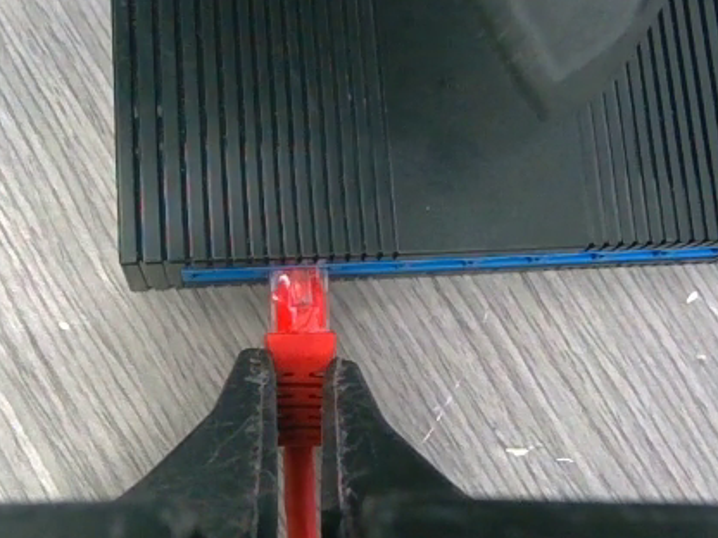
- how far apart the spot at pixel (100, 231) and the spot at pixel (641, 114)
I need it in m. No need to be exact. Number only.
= 0.11
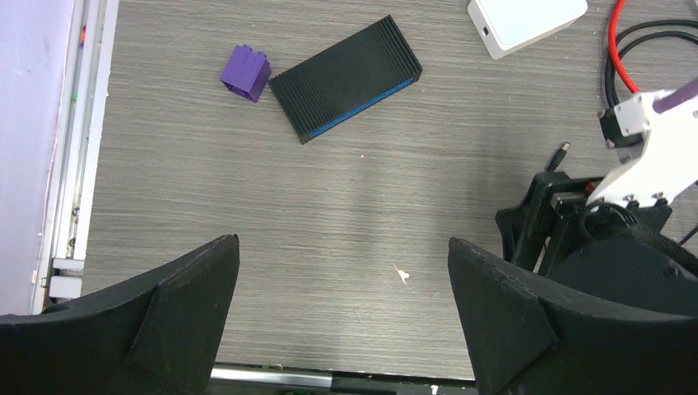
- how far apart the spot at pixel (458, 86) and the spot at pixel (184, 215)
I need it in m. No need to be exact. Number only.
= 0.31
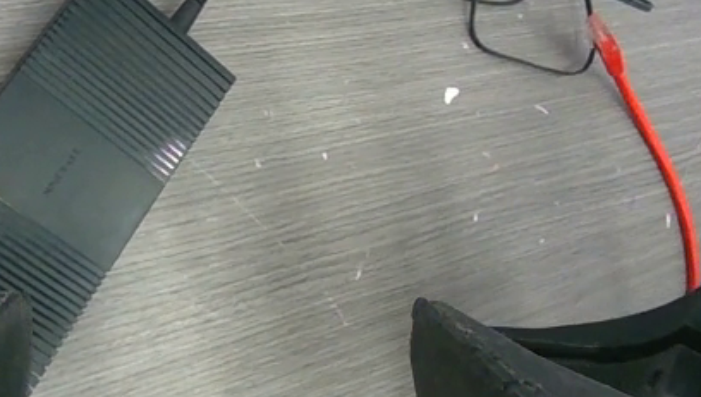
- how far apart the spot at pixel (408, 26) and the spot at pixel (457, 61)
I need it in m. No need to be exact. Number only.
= 0.03
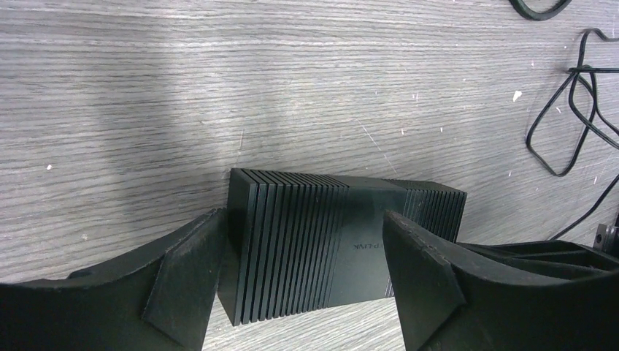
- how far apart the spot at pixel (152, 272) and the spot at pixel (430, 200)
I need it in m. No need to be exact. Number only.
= 0.15
